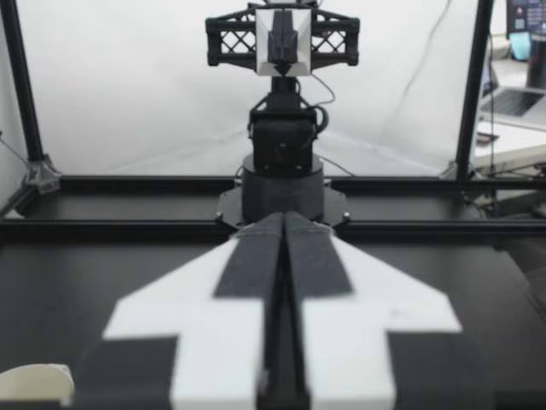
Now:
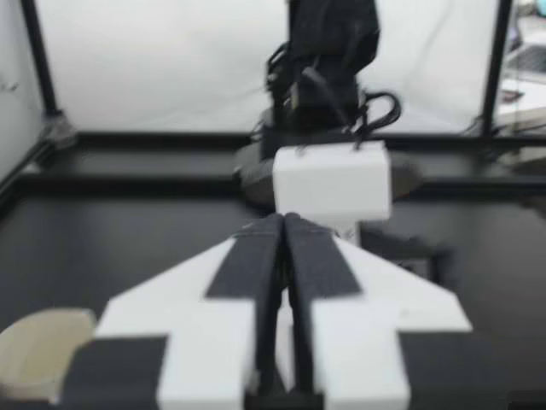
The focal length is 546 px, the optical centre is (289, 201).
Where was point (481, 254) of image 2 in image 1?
[457, 299]
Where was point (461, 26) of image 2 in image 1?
[436, 74]
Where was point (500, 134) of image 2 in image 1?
[476, 177]
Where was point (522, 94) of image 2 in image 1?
[497, 137]
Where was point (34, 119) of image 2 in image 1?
[18, 163]
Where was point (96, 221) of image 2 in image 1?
[78, 267]
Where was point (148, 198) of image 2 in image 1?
[130, 243]
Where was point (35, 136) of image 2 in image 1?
[19, 181]
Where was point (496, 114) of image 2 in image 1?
[473, 156]
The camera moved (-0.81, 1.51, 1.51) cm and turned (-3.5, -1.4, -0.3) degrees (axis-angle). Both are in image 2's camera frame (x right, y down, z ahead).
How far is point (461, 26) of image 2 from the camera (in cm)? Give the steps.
Same point in image 1: (436, 74)
Lens distortion: small
With the camera's turn undone = (436, 74) rotated by (3.5, 1.4, 0.3) degrees = (454, 38)
Disparity in y = 38 - 26 = 12 px
Pixels from centre = 38 - 201 = -163 px
Depth = (focal length * move down - pixels from centre * move ahead) / disparity = (546 * 1.51 - (-163) * 1.51) / 12 = (824.46 - (-246.13)) / 12 = 1070.59 / 12 = 89.2 cm
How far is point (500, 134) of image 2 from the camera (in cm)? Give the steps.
Same point in image 1: (476, 177)
Lens distortion: small
With the camera's turn undone = (476, 177) rotated by (3.5, 1.4, 0.3) degrees = (492, 144)
Disparity in y = 144 - 134 = 10 px
Pixels from centre = 144 - 201 = -57 px
Depth = (focal length * move down - pixels from centre * move ahead) / disparity = (546 * 1.51 - (-57) * 1.51) / 10 = (824.46 - (-86.07)) / 10 = 910.53 / 10 = 91.1 cm
